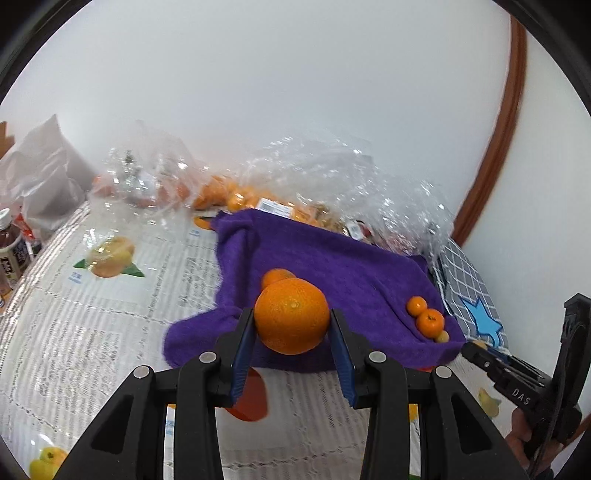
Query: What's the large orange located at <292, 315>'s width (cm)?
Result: 3.9 centimeters
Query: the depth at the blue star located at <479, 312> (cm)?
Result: 36.6 centimeters
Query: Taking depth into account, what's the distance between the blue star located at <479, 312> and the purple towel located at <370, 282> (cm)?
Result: 30.8 centimeters
